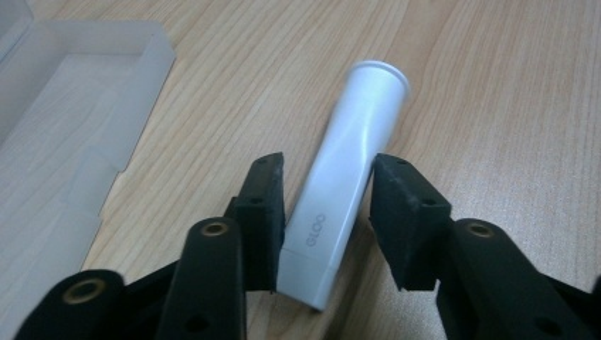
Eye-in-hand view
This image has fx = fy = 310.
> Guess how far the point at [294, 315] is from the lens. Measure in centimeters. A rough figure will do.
10 cm
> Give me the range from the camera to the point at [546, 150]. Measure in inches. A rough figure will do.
5 in
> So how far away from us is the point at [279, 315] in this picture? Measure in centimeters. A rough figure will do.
10 cm
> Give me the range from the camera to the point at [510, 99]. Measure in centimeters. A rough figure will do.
14 cm
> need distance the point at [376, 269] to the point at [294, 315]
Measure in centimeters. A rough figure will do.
3 cm
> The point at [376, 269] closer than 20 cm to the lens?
yes
